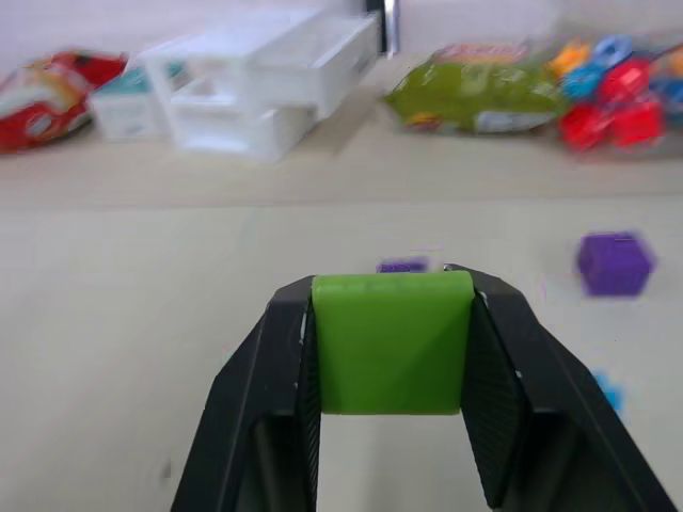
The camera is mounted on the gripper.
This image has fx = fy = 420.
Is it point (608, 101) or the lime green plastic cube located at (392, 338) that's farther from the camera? Point (608, 101) is deeper.
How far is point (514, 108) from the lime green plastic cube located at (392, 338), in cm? They're about 36.6 cm apart.
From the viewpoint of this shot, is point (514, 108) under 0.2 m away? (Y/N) N.
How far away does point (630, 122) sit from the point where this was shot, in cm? Its depth is about 33.9 cm.
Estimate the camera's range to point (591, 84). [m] It's 0.353 m away.
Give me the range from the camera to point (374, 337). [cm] It's about 8.0 cm away.
